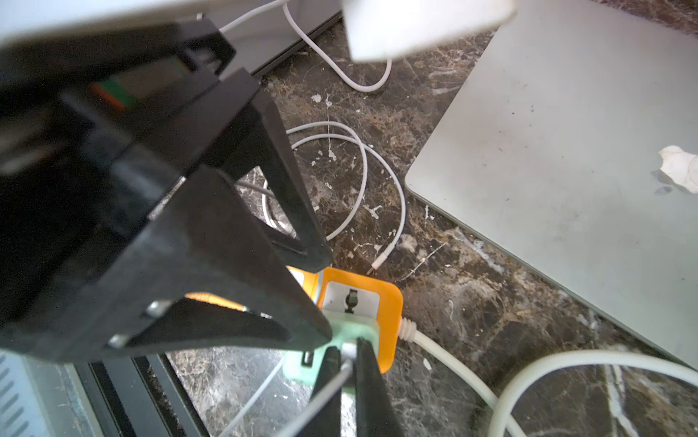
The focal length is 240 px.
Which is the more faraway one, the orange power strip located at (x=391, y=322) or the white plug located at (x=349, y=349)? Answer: The orange power strip is deeper.
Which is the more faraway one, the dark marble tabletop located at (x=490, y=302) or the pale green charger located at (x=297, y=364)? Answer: The dark marble tabletop is deeper.
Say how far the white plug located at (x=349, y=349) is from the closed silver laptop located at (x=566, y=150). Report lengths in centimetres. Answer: 19.8 centimetres or so.
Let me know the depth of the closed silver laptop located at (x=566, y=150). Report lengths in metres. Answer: Looks like 0.174 metres.
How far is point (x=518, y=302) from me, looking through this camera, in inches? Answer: It's roughly 6.6 inches from the lens.
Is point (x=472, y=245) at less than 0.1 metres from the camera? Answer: No.
